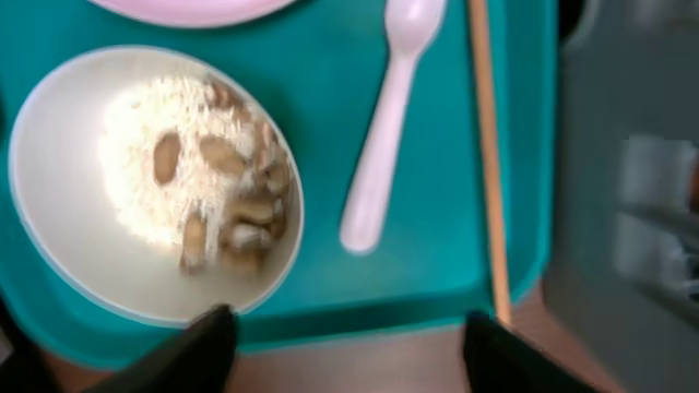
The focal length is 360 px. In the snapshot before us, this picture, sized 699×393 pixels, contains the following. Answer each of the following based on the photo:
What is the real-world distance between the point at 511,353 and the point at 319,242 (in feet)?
0.458

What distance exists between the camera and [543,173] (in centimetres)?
17.0

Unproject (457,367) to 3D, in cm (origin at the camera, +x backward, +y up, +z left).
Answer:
(-22.9, -11.0, -6.9)

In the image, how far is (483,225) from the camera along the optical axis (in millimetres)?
194

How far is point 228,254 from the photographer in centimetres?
18.5

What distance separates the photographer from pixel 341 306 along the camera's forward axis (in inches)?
8.39

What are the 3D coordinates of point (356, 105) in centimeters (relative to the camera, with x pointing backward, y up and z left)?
(-17.4, 4.5, -0.3)

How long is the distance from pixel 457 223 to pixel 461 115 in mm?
58

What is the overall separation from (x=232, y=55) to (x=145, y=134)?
57 millimetres

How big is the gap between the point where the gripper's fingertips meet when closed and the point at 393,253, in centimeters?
10.9

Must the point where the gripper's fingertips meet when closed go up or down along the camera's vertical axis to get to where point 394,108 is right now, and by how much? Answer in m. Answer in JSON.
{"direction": "up", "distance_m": 0.076}

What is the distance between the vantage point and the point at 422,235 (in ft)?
0.645

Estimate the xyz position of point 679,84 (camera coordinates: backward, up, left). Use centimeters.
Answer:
(-10.7, 3.4, -10.0)

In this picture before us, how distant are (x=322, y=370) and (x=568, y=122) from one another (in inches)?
7.96

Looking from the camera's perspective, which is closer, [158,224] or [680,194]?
[680,194]

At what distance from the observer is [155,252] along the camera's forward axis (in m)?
0.189

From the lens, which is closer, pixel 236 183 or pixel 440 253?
pixel 236 183

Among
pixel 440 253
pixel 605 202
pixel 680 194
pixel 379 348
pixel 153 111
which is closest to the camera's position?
pixel 680 194

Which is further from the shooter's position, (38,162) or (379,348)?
(379,348)

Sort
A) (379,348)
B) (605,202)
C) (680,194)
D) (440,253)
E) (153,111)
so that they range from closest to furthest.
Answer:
1. (680,194)
2. (605,202)
3. (153,111)
4. (440,253)
5. (379,348)

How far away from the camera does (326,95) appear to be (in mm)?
173

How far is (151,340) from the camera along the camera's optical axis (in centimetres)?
22.0

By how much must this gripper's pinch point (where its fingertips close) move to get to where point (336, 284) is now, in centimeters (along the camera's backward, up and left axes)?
(-11.3, -1.7, 0.7)

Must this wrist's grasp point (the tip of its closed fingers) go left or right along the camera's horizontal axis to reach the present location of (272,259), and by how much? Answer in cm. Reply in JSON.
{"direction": "left", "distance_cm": 3.8}

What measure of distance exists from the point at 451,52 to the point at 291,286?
15.2cm

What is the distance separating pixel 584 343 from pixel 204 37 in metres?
0.242

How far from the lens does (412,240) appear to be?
198 mm
